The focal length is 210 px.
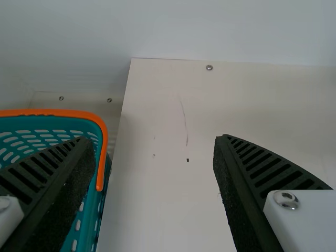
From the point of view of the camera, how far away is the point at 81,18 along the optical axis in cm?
37.0

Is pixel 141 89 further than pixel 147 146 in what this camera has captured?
Yes

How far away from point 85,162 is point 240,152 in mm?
76

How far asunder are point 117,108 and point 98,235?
1.077 ft

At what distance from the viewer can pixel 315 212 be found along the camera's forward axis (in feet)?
0.193

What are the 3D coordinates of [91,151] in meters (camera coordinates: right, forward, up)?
(-0.041, 0.111, -0.016)

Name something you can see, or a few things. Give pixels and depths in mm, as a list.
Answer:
- basket [102, 153]: 287 mm

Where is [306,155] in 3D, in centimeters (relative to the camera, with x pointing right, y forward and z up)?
(24.0, 35.0, -5.7)

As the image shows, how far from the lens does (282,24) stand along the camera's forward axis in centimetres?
35.7

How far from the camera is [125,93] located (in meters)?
0.409

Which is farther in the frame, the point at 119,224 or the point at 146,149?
the point at 146,149

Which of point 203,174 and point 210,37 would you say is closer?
point 203,174

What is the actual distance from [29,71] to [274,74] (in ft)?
1.890

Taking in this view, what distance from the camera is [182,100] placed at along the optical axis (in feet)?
1.314

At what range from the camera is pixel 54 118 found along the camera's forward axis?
34.6cm

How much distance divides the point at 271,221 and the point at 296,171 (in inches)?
1.07

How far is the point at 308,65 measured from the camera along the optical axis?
1.432ft

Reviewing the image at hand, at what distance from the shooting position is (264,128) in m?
0.374
